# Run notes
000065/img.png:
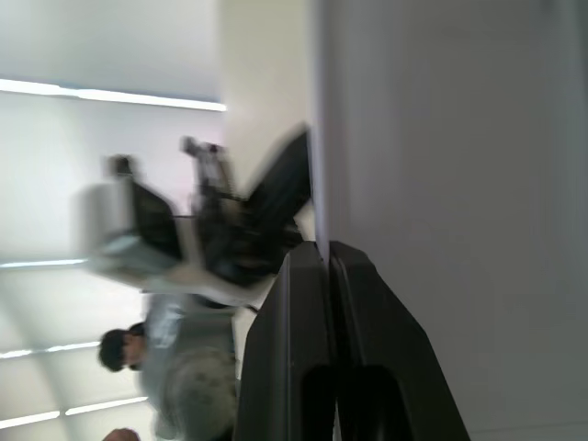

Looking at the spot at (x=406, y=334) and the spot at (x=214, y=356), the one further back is the spot at (x=214, y=356).
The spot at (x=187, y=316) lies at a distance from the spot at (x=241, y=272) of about 8.4 cm.
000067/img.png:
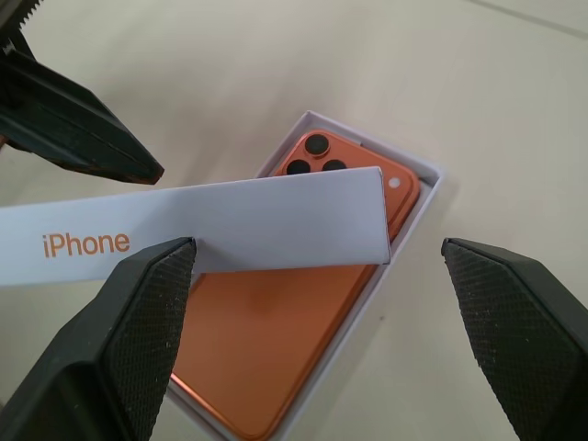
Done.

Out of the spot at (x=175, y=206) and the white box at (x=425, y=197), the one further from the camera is the white box at (x=425, y=197).
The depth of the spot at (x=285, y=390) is 14.6 cm.
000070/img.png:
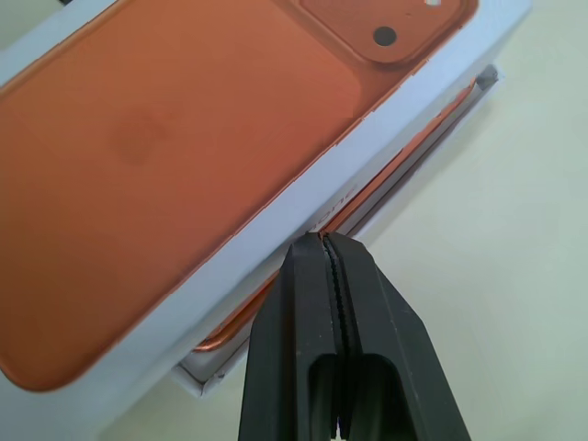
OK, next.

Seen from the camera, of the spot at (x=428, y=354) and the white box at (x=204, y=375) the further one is the white box at (x=204, y=375).
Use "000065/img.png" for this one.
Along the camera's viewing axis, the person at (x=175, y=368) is 25.3 cm out.
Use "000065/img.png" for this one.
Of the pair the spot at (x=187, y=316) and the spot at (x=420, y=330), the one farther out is the spot at (x=187, y=316).
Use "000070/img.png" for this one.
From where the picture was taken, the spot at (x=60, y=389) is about 7.3 cm away.
